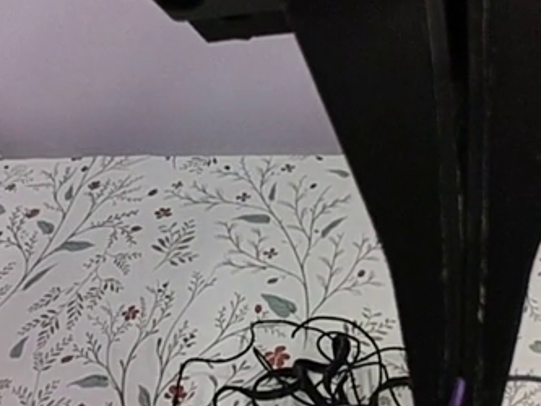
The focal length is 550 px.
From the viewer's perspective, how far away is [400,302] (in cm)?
8.0

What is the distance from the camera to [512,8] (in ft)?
0.210

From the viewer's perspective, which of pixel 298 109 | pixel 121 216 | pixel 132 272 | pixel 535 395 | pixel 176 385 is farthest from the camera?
pixel 298 109

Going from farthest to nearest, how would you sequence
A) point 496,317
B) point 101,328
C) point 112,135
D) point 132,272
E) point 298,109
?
point 112,135, point 298,109, point 132,272, point 101,328, point 496,317

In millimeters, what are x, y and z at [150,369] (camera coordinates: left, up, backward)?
(88, -119, -381)

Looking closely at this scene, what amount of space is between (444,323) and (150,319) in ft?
1.214

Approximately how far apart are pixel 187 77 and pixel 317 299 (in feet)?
1.041

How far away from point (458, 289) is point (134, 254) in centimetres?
43.4

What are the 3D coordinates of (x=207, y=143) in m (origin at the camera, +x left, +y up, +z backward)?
(0.077, 0.071, -0.663)

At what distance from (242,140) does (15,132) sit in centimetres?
32.3

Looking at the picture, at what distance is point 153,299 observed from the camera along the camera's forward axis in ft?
1.435

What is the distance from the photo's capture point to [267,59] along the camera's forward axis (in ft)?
1.910

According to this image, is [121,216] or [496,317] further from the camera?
[121,216]

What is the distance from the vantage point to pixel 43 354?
0.400 meters

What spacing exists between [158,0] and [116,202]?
1.592 ft

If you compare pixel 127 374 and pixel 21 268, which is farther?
pixel 21 268

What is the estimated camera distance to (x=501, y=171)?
71 mm

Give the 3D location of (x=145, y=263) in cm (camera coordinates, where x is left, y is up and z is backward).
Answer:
(10.9, -5.3, -47.3)

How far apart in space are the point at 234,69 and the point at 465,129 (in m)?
0.546

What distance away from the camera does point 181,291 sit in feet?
1.449

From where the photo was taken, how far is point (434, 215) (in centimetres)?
7.5

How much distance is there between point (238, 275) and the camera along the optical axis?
45.1 centimetres

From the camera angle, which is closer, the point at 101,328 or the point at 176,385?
the point at 176,385
